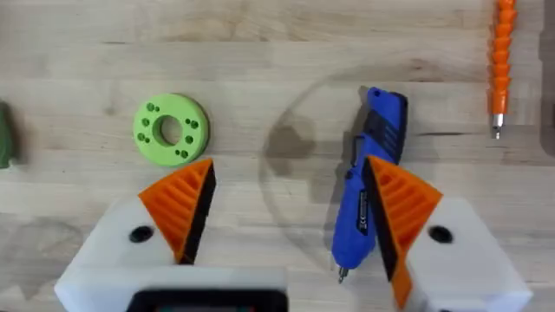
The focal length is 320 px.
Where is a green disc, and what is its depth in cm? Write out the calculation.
Location: (172, 105)
Opposite edges: (133, 130), (208, 130)
Apparent size = 208 - 133 = 75 px
Actual size: about 9.1 cm
Depth = focal length * actual size / apparent size = 320 * 9.1 / 75 = 38.8 cm
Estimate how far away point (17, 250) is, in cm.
44.5
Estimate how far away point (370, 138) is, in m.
0.34
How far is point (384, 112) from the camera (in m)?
0.33
